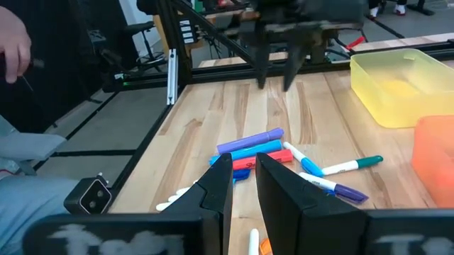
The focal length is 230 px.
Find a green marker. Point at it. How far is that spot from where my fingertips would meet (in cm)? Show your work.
Where the fingertips would meet: pixel (247, 165), depth: about 10.9 cm
Green marker: pixel (353, 165), depth: about 32.2 cm
Forward = object depth - fingertip depth = 32.2 - 10.9 = 21.3 cm
Right of the fingertips: about 17.0 cm
Down from the fingertips: about 3.7 cm
Total distance = sqrt(forward^2 + right^2 + down^2) = sqrt(21.3^2 + 17.0^2 + 3.7^2) = 27.5 cm
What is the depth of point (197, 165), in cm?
38.9
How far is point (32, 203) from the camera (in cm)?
60.2
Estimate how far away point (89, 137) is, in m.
2.290
